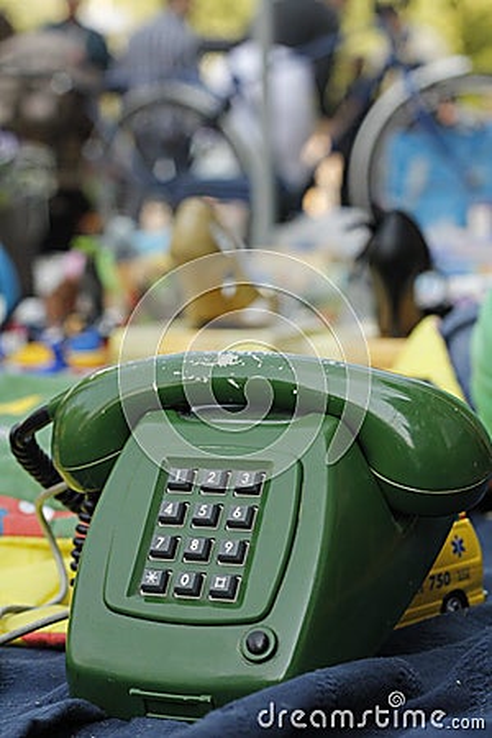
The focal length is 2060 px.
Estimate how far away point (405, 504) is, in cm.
99.4
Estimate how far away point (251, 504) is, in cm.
99.3
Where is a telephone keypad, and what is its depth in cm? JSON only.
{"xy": [212, 537], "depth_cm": 99.0}
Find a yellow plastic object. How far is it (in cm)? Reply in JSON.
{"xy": [451, 576], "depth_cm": 110.4}
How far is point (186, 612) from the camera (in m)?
0.973
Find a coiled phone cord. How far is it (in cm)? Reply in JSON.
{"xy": [51, 476], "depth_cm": 116.8}
